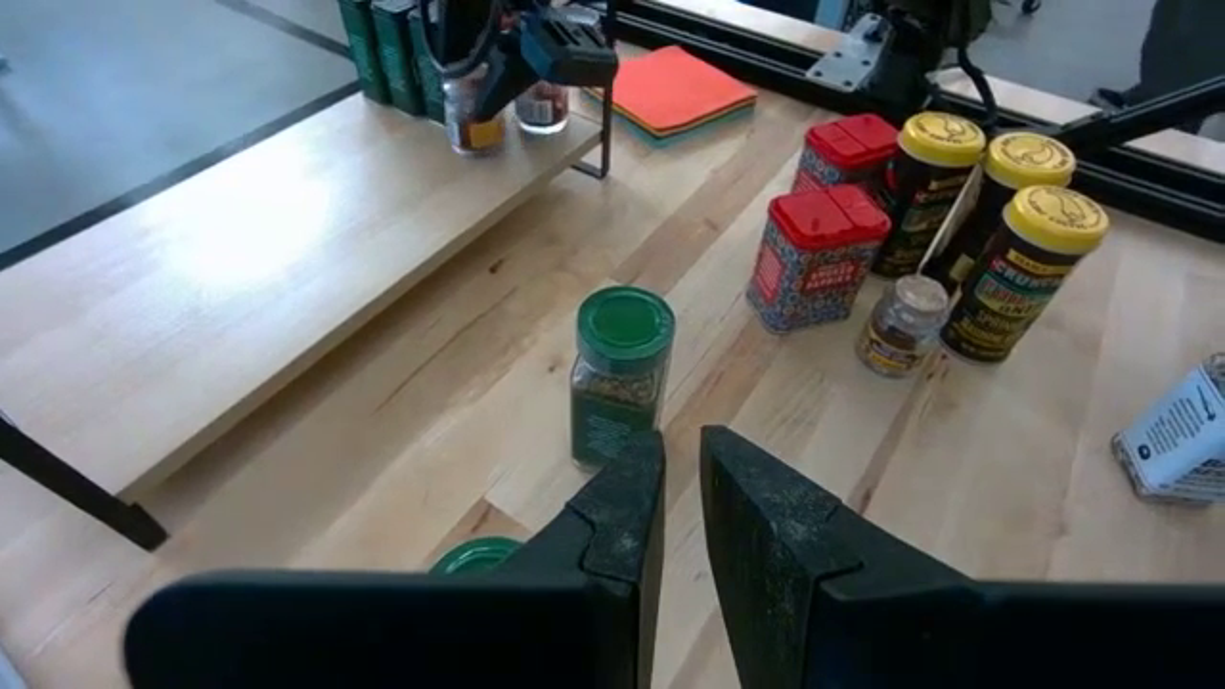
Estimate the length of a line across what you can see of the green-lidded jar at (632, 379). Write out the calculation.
Real size ≈ 4.3 cm
Edge pixels: (573, 372), (664, 383)
Size in the image = √((664 - 573)² + (383 - 372)²) = 92 px
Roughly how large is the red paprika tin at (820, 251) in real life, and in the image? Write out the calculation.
Real size ≈ 9.4 cm
Edge pixels: (800, 328), (838, 186)
Size in the image = √((838 - 800)² + (328 - 186)²) = 147 px
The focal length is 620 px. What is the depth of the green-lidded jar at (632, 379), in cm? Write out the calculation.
Distance from the camera = focal length × real size / size in the image = 620 × 4.3 / 92 = 29.0 cm
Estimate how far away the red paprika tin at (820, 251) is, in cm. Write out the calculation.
Distance from the camera = focal length × real size / size in the image = 620 × 9.4 / 147 = 39.6 cm
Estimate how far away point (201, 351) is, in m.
0.34
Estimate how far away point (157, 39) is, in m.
2.51
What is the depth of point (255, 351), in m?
0.34
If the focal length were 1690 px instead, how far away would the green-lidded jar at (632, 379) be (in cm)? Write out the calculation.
Distance from the camera = focal length × real size / size in the image = 1690 × 4.3 / 92 = 79.0 cm
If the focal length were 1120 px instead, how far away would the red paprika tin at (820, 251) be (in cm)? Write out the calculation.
Distance from the camera = focal length × real size / size in the image = 1120 × 9.4 / 147 = 71.6 cm
